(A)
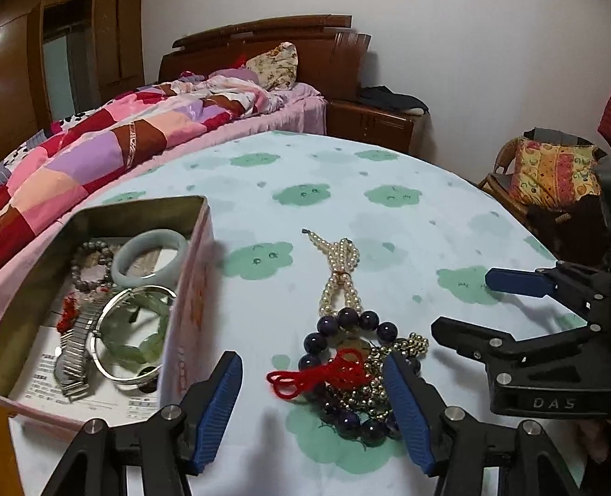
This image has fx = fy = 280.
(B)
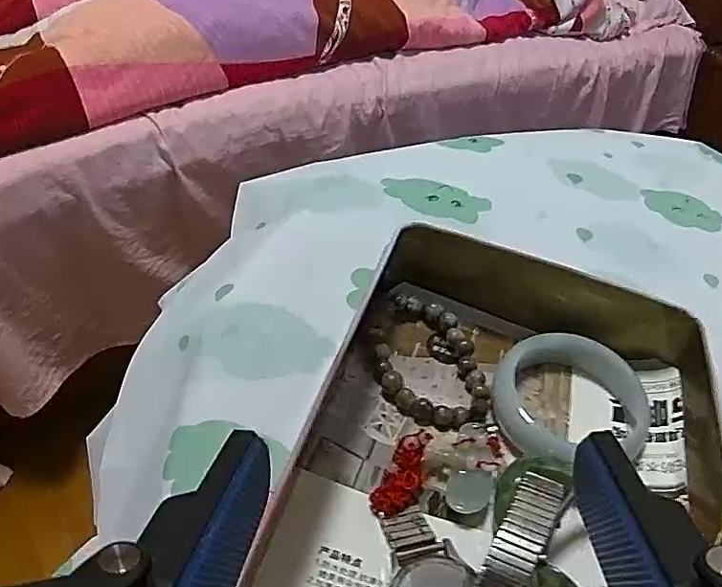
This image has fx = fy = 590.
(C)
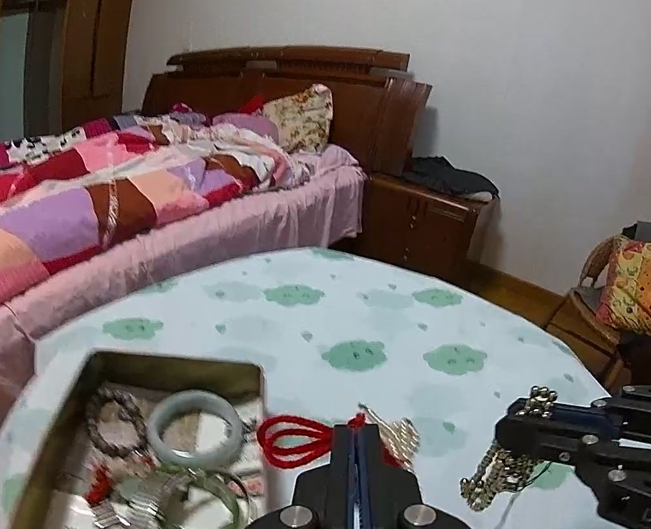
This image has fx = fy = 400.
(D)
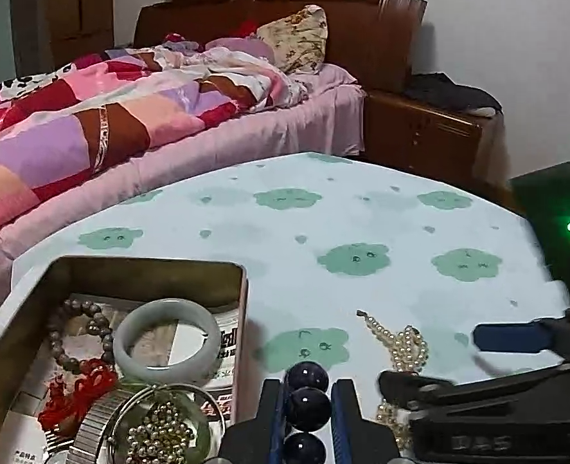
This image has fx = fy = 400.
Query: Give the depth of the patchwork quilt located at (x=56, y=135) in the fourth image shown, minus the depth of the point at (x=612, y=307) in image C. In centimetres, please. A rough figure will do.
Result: -14 cm.
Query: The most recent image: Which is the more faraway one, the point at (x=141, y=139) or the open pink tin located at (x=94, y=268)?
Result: The point at (x=141, y=139).
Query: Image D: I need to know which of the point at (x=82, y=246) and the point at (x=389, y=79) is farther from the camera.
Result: The point at (x=389, y=79).
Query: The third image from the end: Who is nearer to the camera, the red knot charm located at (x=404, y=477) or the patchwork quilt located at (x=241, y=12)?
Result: The red knot charm.
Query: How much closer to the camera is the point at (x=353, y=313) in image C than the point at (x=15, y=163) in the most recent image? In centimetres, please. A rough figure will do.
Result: 27 cm.
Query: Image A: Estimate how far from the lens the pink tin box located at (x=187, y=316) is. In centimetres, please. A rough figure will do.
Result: 15 cm.
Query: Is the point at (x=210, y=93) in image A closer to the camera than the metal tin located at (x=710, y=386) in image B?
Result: Nope.
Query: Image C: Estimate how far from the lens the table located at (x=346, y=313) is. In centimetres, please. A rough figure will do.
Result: 45 cm.
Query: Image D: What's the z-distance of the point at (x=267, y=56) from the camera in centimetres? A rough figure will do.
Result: 165 cm.
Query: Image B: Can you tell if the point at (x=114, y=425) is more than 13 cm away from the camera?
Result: Yep.
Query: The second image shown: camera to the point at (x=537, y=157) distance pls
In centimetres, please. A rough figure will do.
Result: 41 cm.
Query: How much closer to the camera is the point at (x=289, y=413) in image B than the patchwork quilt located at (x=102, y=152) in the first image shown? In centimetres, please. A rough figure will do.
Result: 46 cm.
